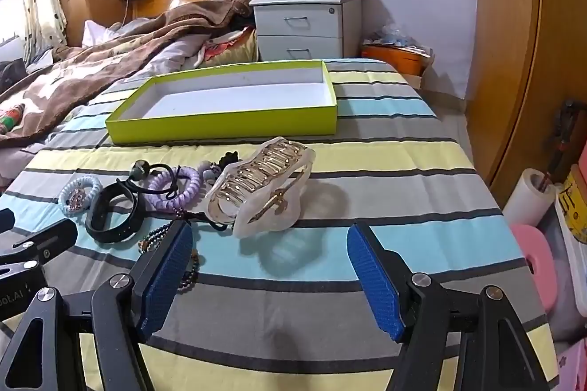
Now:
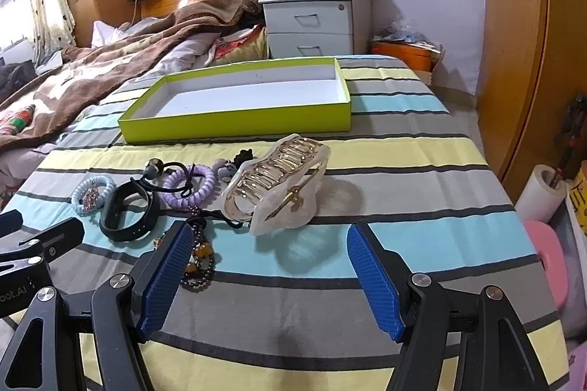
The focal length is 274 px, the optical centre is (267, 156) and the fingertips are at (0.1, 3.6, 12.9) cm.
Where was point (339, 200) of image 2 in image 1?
[324, 203]
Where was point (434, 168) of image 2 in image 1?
[420, 172]
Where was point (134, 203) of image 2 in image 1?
[120, 204]
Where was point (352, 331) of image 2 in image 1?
[335, 335]
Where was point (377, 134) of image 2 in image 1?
[363, 138]
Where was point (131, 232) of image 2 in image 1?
[116, 233]
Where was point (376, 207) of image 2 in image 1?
[361, 210]
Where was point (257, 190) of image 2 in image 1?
[240, 193]
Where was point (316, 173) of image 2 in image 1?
[300, 176]
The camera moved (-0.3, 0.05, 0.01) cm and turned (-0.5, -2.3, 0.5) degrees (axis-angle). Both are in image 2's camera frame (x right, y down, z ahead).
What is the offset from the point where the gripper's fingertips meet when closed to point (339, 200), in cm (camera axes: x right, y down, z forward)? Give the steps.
Same point in image 1: (324, 203)
Lens distortion: small
Corrected for the turn = (324, 203) rotated by (0.5, 2.3, -0.5) degrees = (336, 200)
Parallax in x = 336 - 339 = -3 px, too small to triangulate
Depth ≈ 20.3 cm
Right of the camera ≈ 5.5 cm
Down from the camera ≈ 3.3 cm
From the fingertips = (right, down, depth) - fingertips = (5.5, 3.3, 20.3) - (0.1, 3.6, 12.9) = (5.4, -0.3, 7.4) cm
Is that point where the fingertips would close? no
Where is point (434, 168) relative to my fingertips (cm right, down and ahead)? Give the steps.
Same point in image 1: (420, 172)
Lens distortion: too large to triangulate
Depth ≈ 21.0 cm
Right of the camera ≈ 14.8 cm
Down from the camera ≈ 1.0 cm
From the fingertips = (right, down, depth) - fingertips = (14.8, 1.0, 21.0) - (0.1, 3.6, 12.9) = (14.7, -2.6, 8.1) cm
Is that point where the fingertips would close? no
